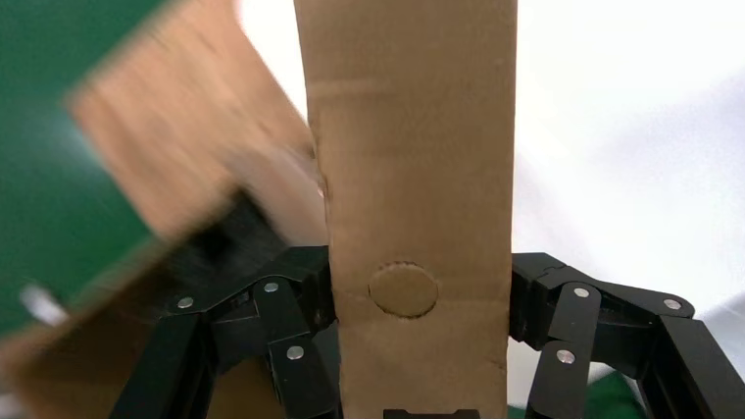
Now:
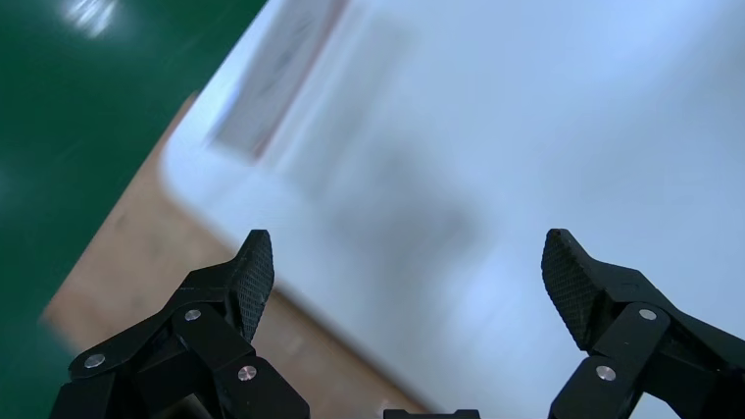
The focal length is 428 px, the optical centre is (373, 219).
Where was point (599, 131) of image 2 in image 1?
[680, 112]
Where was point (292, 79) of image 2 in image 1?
out of view
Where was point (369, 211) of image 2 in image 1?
hidden
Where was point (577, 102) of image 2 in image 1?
[675, 80]
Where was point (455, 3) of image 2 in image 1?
out of view
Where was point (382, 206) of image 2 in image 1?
hidden
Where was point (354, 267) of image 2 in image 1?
hidden
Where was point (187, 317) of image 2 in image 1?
on the gripper
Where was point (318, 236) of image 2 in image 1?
hidden
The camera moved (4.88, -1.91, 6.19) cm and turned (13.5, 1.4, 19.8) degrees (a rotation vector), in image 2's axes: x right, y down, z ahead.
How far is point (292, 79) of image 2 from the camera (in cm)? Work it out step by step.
In image 1: out of view, so can't triangulate
Estimated depth ≈ 32.3 cm
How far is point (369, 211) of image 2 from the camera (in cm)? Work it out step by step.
In image 1: hidden, so can't triangulate
Estimated depth ≈ 33.3 cm
